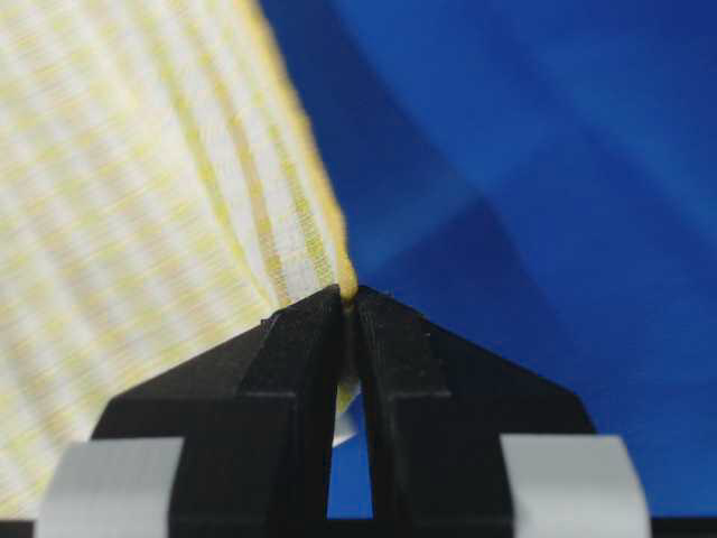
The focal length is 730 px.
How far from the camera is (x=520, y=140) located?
222 mm

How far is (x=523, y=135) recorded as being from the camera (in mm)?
222

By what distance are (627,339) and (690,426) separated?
28 millimetres

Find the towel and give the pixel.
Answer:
(124, 191)

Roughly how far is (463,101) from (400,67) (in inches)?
0.92

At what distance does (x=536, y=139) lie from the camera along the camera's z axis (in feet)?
0.727

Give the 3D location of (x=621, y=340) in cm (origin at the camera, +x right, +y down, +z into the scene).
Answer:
(7.5, 1.7, 20.4)

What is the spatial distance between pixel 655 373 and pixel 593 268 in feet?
0.111

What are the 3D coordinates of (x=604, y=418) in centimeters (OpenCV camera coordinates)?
(6.9, 3.8, 19.9)

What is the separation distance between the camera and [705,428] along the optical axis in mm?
195

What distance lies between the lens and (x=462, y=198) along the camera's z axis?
22.1cm

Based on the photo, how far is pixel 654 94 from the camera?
0.718 feet

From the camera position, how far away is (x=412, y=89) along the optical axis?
0.231 meters

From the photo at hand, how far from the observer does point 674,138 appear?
0.705 feet

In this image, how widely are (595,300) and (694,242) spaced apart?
0.107 feet
